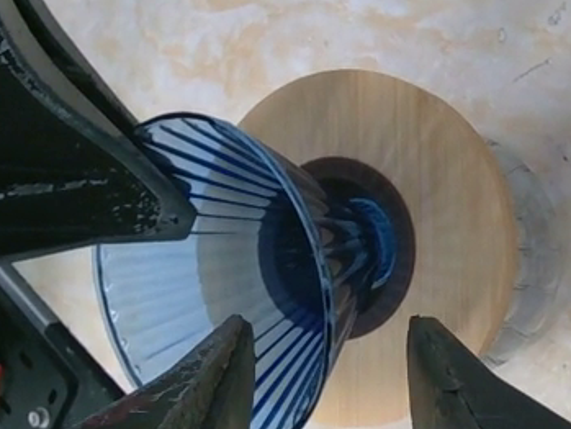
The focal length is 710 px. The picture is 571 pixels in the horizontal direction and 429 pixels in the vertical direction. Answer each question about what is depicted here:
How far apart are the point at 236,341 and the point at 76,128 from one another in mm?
78

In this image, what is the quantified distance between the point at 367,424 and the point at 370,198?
7.4cm

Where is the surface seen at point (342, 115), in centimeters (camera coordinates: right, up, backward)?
(2.0, 3.3, -23.5)

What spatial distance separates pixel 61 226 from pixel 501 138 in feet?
0.652

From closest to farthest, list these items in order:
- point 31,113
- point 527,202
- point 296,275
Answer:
point 31,113 → point 296,275 → point 527,202

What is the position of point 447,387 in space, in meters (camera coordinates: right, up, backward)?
(0.023, -0.025, -0.099)

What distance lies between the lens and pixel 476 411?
8.9 cm

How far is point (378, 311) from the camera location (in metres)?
0.227

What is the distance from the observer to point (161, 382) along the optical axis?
106mm

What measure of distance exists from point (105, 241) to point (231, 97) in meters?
0.211

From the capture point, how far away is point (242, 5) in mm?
399

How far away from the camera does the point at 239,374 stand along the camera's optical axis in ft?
0.406

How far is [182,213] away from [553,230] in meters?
0.170

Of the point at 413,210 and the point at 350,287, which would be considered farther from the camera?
the point at 413,210

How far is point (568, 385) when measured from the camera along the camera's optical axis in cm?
29.3

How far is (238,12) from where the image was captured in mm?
401

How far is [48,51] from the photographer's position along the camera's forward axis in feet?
0.623

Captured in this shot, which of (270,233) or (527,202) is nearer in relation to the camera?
(270,233)

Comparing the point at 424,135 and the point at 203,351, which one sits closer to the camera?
the point at 203,351

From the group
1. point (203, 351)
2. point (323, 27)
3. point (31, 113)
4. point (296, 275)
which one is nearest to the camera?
point (203, 351)

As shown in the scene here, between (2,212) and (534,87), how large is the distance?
8.79 inches

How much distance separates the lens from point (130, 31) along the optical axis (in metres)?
0.449

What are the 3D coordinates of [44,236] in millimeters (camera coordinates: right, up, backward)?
(-64, -6, -196)
